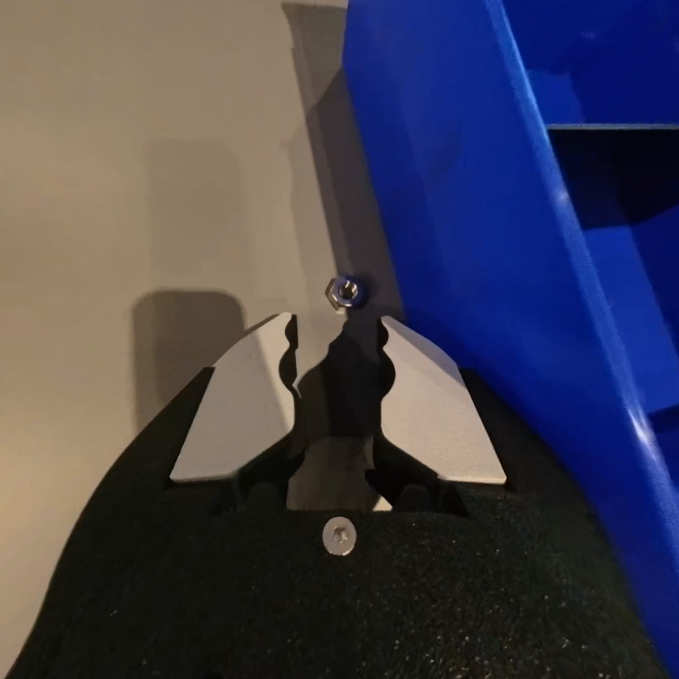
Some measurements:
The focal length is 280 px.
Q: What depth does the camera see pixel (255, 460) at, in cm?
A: approx. 6.4 centimetres
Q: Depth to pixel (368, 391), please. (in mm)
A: approx. 149 millimetres
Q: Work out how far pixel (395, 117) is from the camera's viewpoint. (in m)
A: approx. 0.128 metres
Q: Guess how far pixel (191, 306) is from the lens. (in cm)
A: approx. 13.9 centimetres
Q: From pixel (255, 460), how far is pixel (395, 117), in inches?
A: approx. 5.9 inches
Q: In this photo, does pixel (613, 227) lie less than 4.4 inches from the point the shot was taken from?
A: no
